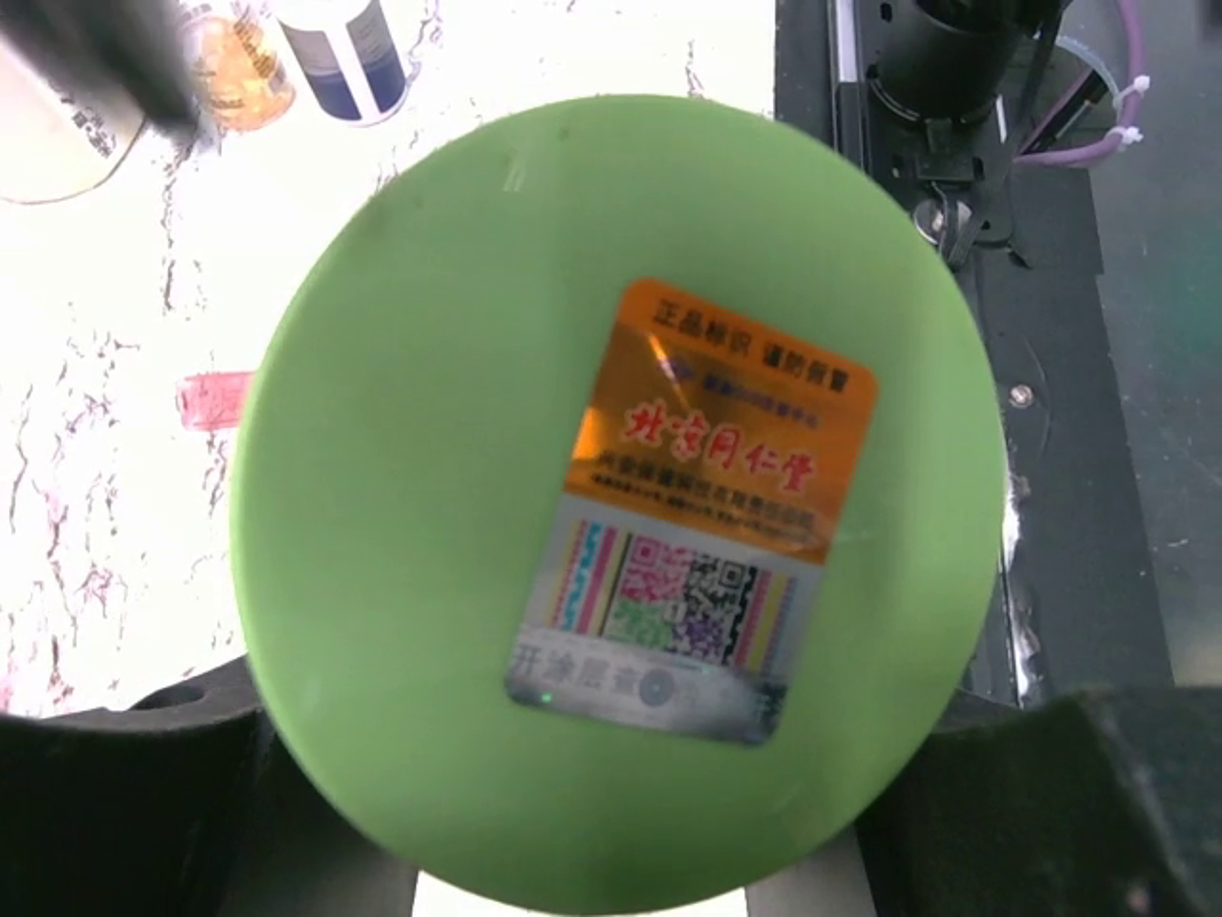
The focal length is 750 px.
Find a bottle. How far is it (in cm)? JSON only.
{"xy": [340, 42], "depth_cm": 36.3}
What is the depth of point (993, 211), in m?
0.377
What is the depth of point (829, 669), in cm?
5.9
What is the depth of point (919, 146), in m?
0.390
